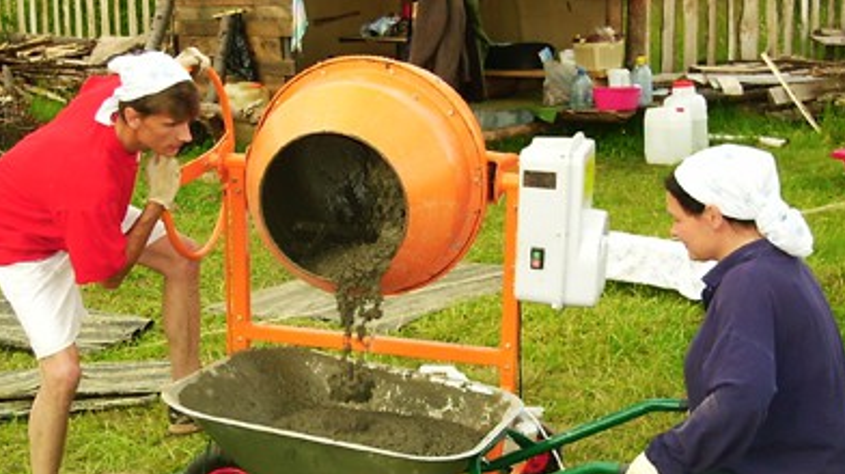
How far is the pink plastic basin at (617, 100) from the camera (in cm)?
895.3
